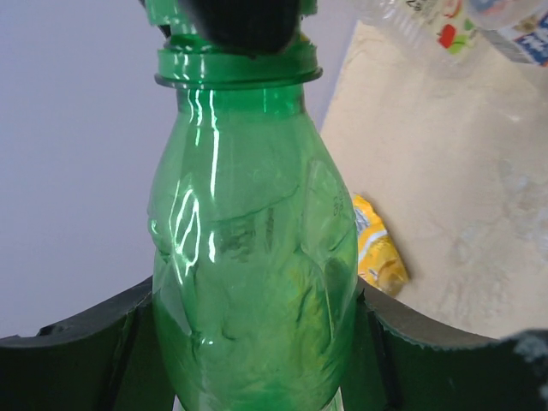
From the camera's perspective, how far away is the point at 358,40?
641 mm

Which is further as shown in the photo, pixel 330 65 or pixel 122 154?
pixel 330 65

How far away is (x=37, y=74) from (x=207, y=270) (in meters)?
0.550

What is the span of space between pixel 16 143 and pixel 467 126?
0.609 meters

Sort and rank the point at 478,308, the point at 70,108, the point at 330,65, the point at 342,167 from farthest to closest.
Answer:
the point at 330,65
the point at 342,167
the point at 70,108
the point at 478,308

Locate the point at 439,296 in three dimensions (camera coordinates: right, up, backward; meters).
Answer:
(0.186, -0.103, -0.385)

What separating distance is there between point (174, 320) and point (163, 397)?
0.155 feet

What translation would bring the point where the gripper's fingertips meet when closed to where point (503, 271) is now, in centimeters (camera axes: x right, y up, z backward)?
(23.5, -4.0, -18.7)

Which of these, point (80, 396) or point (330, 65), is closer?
point (80, 396)

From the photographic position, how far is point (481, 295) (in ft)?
1.138

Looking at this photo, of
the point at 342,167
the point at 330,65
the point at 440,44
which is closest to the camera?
the point at 440,44

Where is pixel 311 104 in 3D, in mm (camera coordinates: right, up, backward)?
(63, 204, -659)

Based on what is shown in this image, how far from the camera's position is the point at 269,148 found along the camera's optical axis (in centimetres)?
7.0

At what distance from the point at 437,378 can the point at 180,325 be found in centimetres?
5.2

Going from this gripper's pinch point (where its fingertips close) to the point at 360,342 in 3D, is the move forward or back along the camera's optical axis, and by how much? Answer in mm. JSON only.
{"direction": "back", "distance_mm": 59}

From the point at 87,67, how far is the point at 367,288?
0.546 m

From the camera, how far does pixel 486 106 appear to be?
392 millimetres

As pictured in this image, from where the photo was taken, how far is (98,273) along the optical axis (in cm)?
55.3

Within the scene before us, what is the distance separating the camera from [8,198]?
0.478m

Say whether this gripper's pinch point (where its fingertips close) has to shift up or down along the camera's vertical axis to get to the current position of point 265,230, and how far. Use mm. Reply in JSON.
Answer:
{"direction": "up", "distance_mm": 20}

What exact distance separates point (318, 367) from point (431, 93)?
1.580 ft

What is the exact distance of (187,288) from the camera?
0.071 metres

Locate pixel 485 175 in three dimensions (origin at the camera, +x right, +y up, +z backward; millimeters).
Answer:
(233, 36, -373)

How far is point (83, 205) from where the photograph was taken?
52.3cm

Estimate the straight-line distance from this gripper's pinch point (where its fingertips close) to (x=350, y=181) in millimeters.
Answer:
438

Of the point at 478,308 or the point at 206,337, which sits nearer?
the point at 206,337

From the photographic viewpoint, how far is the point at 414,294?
41.2 centimetres
